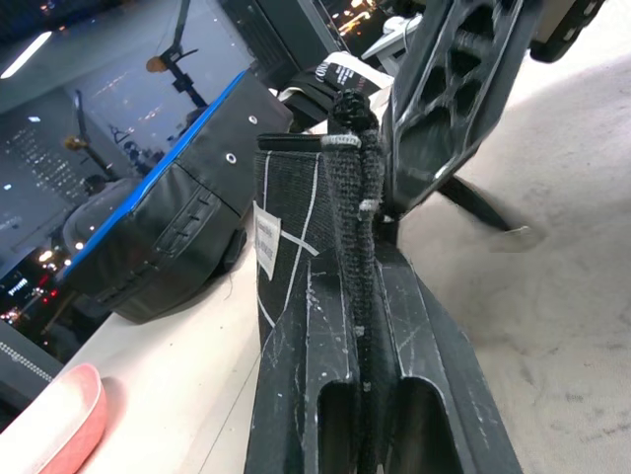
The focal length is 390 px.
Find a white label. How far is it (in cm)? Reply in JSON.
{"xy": [264, 238], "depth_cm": 15.6}
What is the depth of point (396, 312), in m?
0.07
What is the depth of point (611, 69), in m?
0.26
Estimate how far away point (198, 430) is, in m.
0.25
